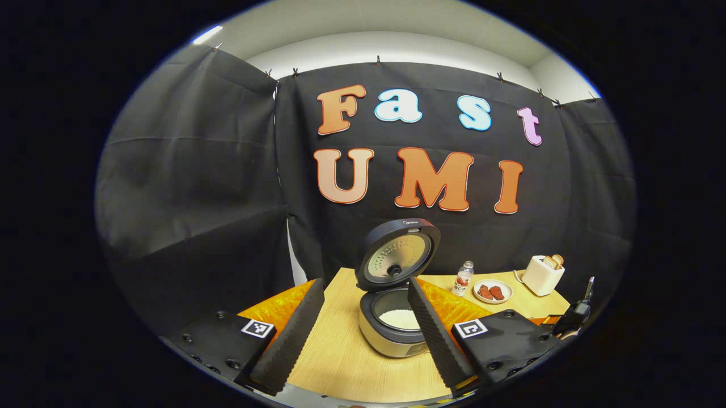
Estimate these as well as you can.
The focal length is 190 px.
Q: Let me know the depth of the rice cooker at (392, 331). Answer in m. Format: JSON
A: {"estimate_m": 0.311}
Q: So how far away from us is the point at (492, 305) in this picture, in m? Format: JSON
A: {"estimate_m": 0.494}
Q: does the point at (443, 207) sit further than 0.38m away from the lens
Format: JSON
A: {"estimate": true}
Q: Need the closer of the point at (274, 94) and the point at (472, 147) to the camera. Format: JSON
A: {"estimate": "point at (472, 147)"}
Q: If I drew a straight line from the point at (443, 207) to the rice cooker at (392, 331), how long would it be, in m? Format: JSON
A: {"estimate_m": 0.665}
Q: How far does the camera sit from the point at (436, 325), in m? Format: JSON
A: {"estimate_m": 0.072}
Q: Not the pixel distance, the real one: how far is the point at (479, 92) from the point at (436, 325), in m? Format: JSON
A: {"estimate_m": 1.131}
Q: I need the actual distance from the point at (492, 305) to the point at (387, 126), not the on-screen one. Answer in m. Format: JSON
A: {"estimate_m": 1.034}
